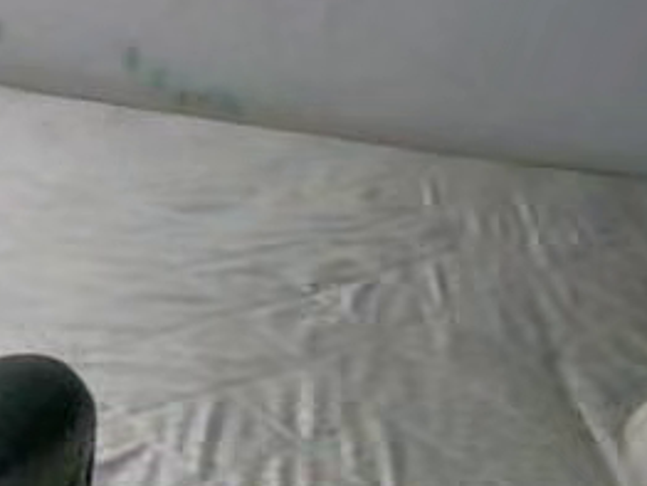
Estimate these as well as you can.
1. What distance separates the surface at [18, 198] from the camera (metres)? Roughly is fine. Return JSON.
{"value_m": 1.06}
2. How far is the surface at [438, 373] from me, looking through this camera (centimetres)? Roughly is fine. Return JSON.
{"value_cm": 86}
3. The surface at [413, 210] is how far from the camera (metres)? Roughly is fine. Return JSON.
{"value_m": 1.17}
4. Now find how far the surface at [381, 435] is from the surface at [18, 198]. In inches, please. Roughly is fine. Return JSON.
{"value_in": 20}
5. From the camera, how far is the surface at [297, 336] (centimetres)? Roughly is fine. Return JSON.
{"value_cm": 88}
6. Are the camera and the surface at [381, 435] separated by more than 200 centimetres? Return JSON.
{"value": false}
